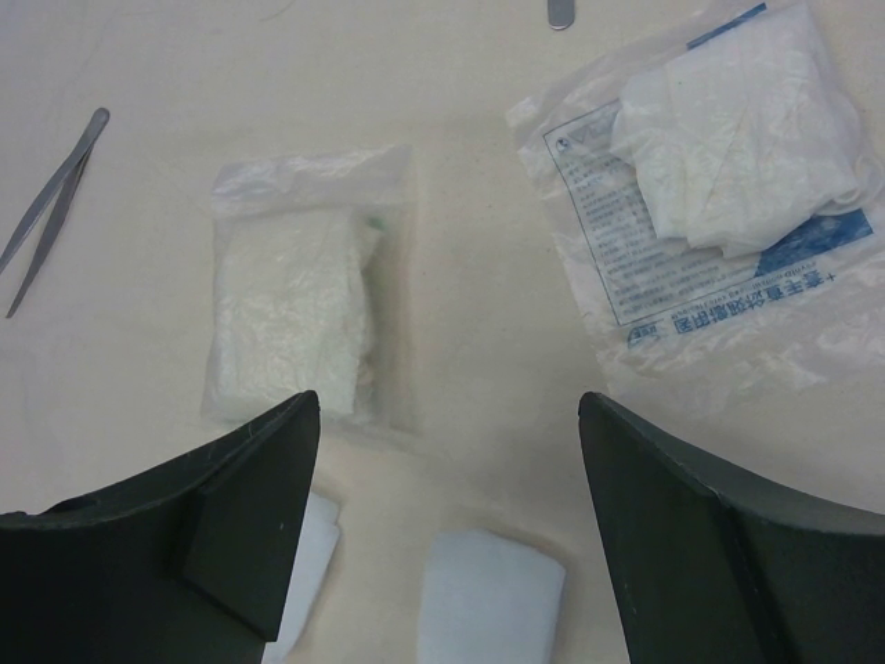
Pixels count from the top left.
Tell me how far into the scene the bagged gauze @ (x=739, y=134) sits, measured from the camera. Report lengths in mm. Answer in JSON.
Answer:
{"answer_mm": 171}
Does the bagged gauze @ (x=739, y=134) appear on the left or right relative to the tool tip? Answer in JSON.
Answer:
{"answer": "right"}
